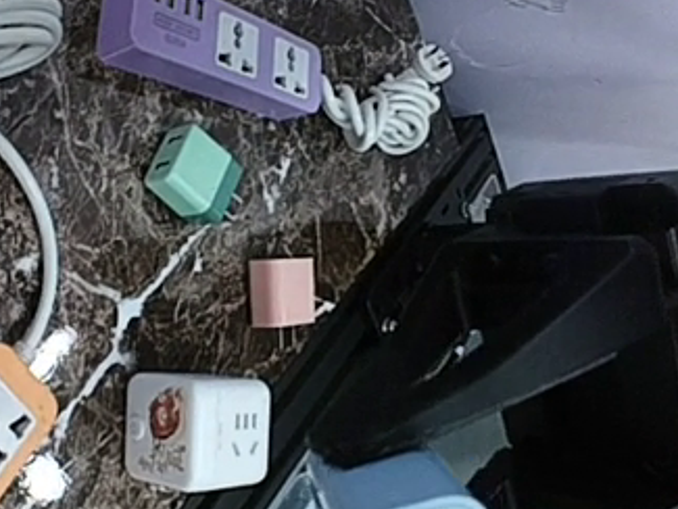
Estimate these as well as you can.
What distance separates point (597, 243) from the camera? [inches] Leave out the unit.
5.9
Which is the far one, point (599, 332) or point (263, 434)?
point (263, 434)
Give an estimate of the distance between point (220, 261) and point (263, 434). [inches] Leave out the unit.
4.5
